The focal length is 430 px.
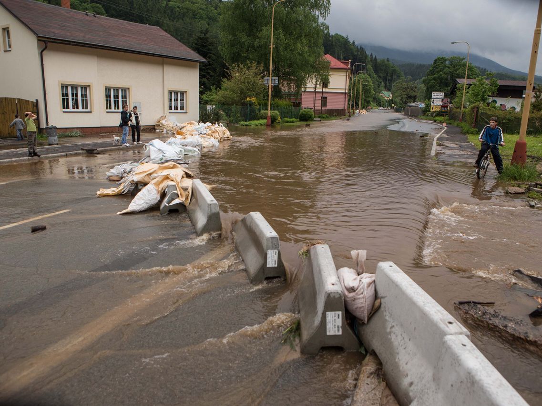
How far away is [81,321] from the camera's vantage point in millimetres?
4537

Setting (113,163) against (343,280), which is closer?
(343,280)

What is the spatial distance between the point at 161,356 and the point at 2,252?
3843 millimetres

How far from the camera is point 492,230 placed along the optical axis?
7.74m

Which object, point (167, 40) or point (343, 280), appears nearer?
point (343, 280)

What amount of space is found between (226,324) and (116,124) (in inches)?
1017

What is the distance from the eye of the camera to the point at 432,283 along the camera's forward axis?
544 centimetres

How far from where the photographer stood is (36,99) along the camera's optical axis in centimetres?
2387

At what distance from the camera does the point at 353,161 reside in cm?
1691

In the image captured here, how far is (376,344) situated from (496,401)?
1583mm

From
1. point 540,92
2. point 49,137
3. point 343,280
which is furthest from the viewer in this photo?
point 540,92

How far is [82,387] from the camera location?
11.5 ft

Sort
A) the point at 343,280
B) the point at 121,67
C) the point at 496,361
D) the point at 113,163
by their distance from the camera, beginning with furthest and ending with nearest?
the point at 121,67, the point at 113,163, the point at 343,280, the point at 496,361

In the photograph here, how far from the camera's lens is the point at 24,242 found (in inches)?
270

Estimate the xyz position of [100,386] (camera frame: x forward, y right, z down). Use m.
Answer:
(3.53, -1.37, 1.48)

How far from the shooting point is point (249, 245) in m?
6.26

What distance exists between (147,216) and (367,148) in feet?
51.1

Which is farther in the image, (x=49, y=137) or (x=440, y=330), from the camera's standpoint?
(x=49, y=137)

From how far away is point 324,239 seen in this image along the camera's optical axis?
7.05 metres

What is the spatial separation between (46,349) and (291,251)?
356 cm

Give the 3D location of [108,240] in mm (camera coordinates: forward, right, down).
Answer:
(7075, -2619, 609)

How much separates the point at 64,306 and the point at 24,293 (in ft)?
2.18

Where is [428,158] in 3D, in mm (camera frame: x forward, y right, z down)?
(18222, 6683, -1882)
